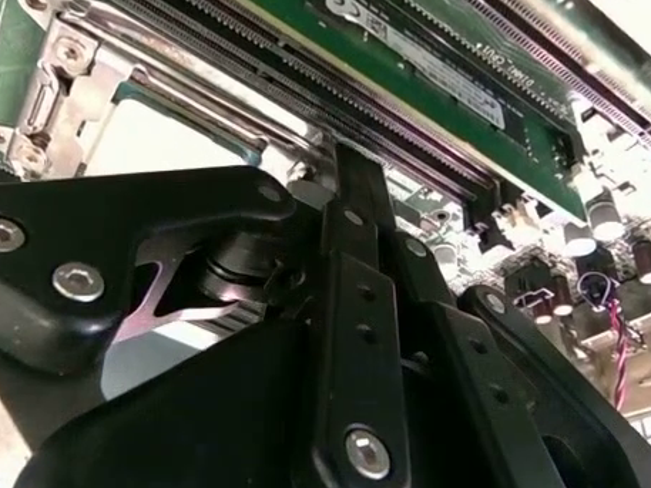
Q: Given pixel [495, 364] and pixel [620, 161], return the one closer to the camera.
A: The nearer one is pixel [495, 364].
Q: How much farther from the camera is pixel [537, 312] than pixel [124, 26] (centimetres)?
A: Pixel [537, 312] sits 6.1 cm further back.
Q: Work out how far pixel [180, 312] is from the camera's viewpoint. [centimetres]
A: It's 10.5 cm away.
